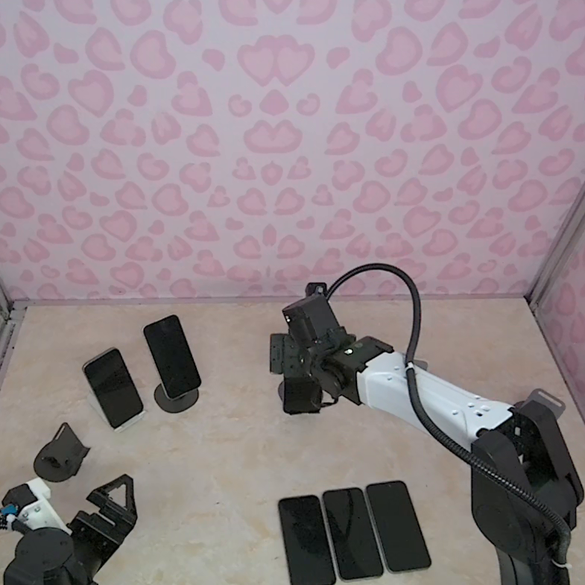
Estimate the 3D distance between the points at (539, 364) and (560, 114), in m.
0.472
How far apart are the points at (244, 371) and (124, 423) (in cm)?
25.7
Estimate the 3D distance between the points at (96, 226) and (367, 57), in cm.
58.3
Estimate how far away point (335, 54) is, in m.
0.882
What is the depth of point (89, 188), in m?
1.046
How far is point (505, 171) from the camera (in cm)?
103.5
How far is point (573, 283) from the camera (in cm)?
116.0
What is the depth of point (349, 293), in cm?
126.7
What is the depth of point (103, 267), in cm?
118.7
